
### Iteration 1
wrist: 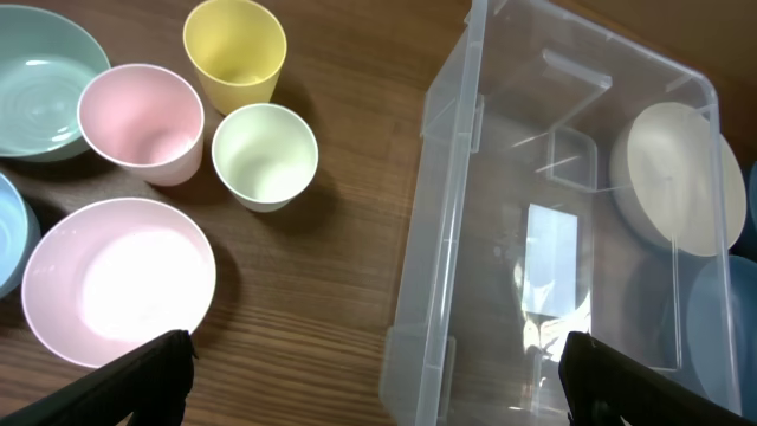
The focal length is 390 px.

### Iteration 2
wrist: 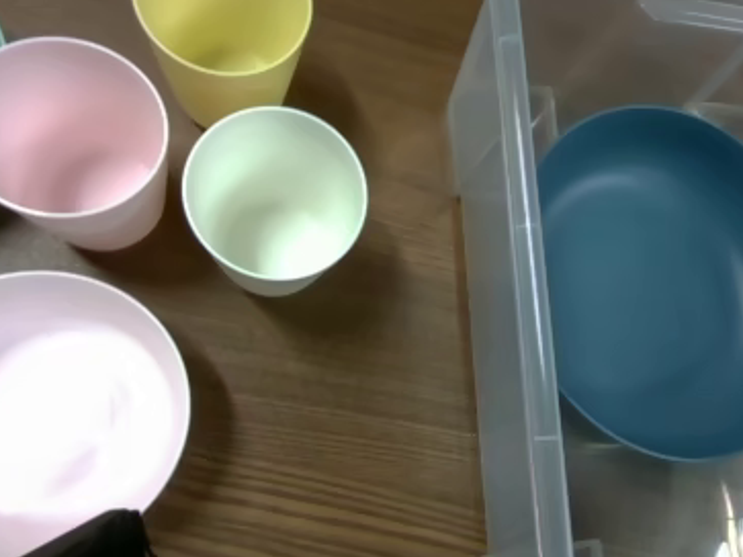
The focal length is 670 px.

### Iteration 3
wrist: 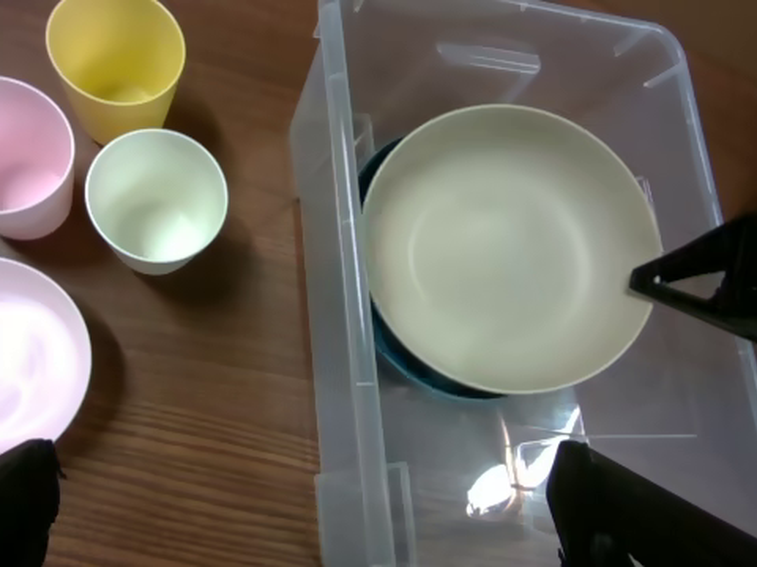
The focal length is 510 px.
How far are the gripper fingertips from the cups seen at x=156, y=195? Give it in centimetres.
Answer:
About 29 centimetres.
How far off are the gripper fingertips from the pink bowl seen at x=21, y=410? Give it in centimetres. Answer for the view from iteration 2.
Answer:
About 29 centimetres.
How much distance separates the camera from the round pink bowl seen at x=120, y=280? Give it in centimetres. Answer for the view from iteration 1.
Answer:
About 30 centimetres.
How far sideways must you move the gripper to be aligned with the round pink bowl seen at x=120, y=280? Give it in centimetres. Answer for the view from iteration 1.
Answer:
Left by 21 centimetres.
